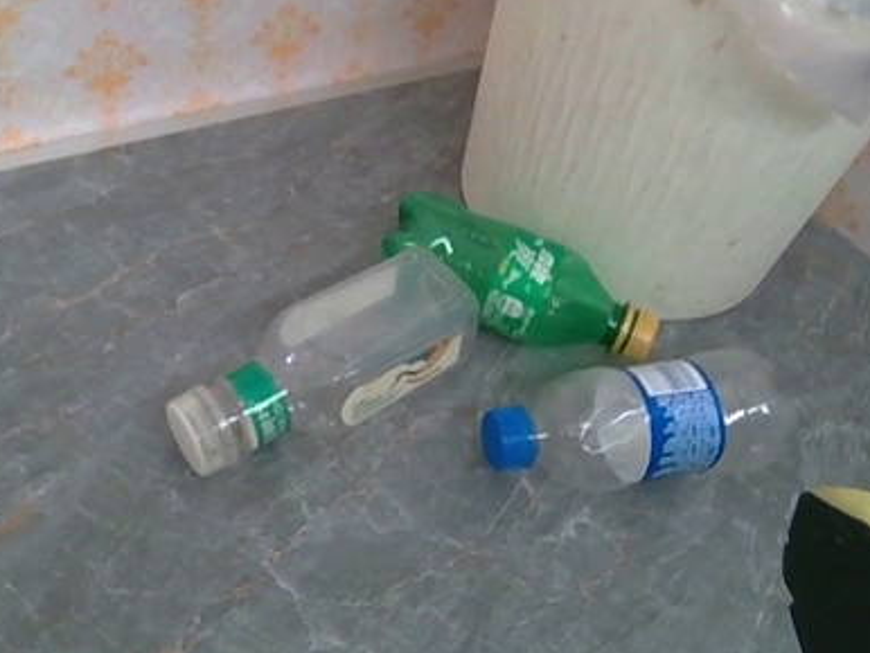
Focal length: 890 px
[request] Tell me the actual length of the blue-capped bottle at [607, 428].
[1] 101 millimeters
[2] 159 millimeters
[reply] [2] 159 millimeters
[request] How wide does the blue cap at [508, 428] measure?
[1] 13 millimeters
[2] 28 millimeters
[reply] [2] 28 millimeters
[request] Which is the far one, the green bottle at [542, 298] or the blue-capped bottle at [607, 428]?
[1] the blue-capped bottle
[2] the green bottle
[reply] [2] the green bottle
